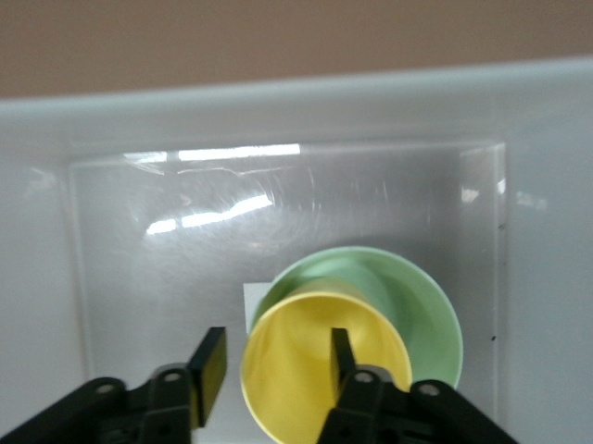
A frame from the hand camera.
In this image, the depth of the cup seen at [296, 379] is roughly 8 in.
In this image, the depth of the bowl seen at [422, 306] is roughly 9 in.
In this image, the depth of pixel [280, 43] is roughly 9 in.
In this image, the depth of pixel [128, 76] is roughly 10 in.
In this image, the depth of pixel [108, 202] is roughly 10 in.
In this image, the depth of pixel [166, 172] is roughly 10 in.
